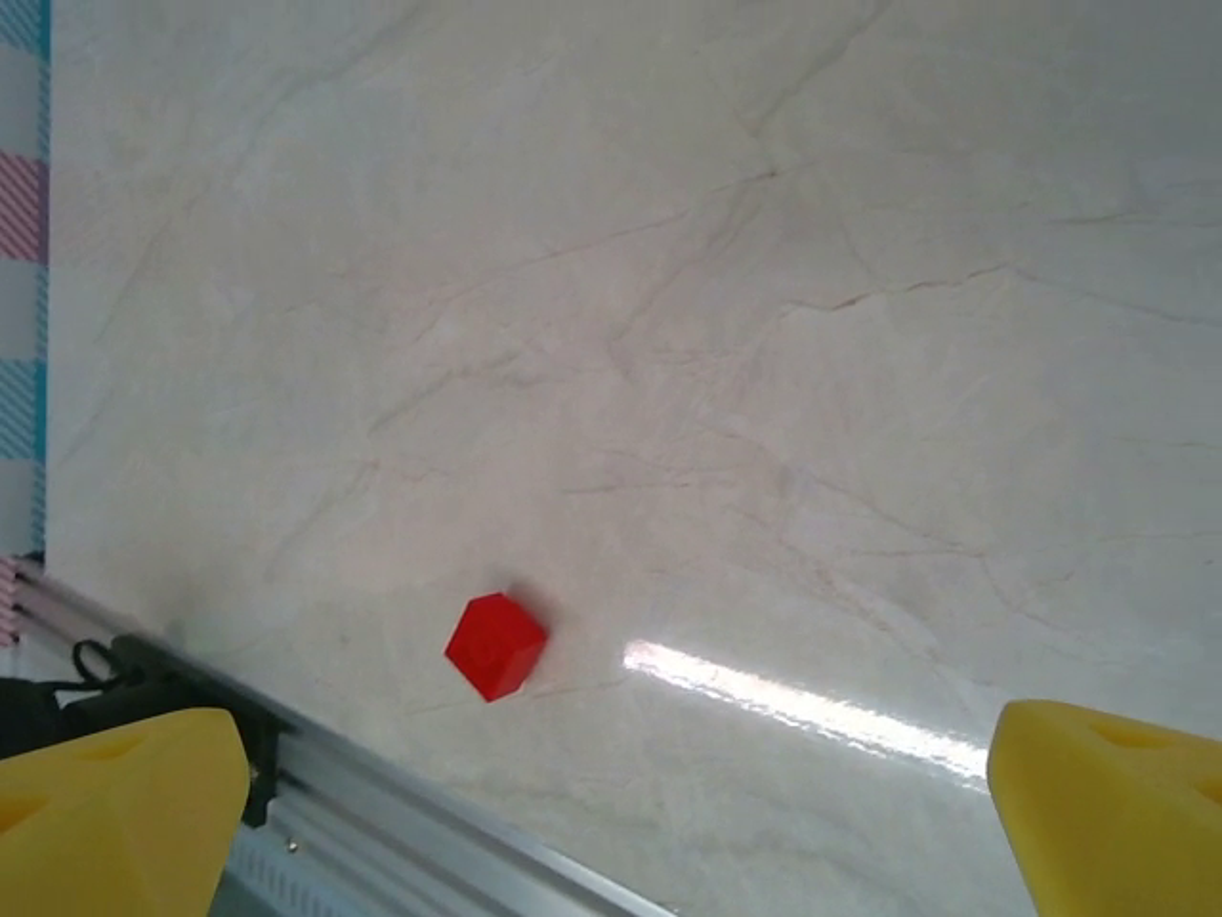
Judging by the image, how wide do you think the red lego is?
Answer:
About 3.8 cm
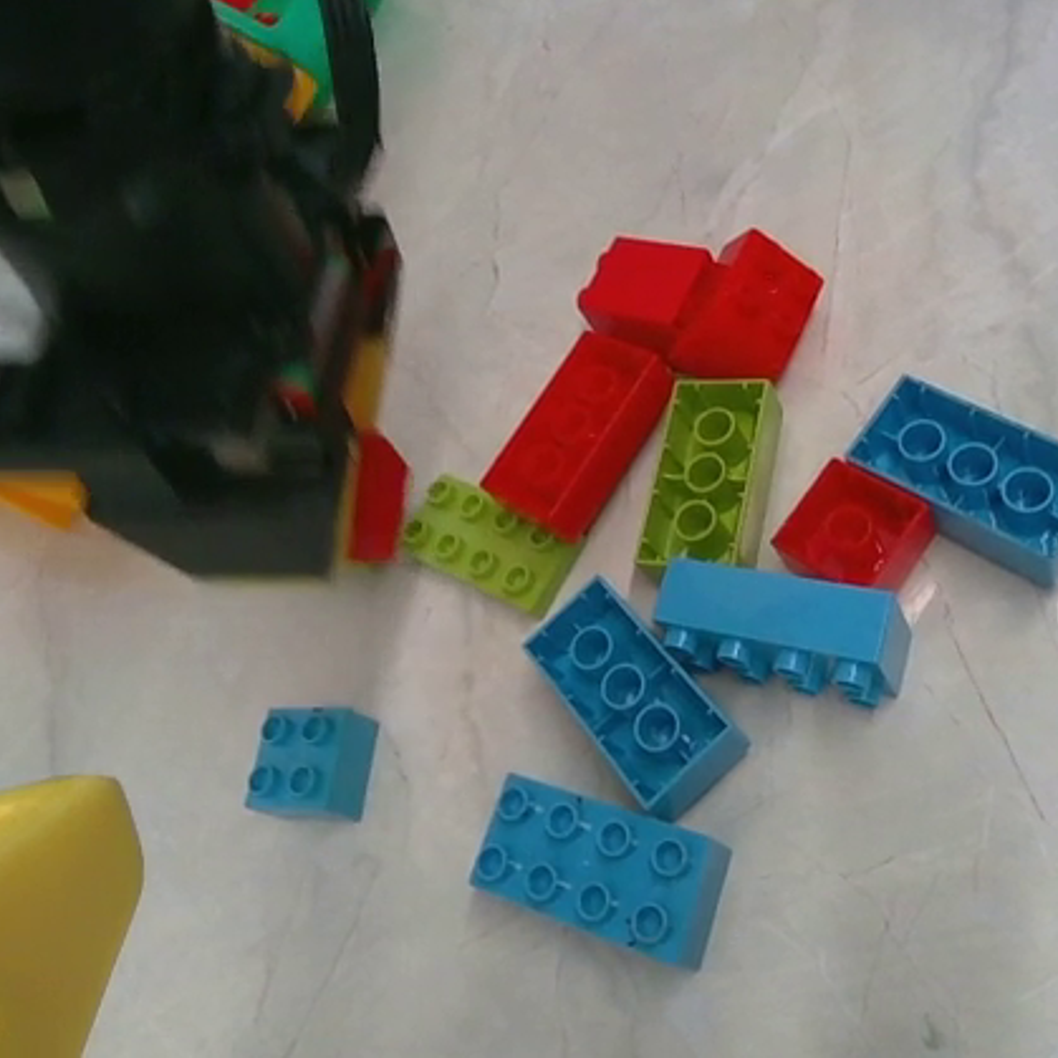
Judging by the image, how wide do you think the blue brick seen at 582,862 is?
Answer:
About 3.1 cm
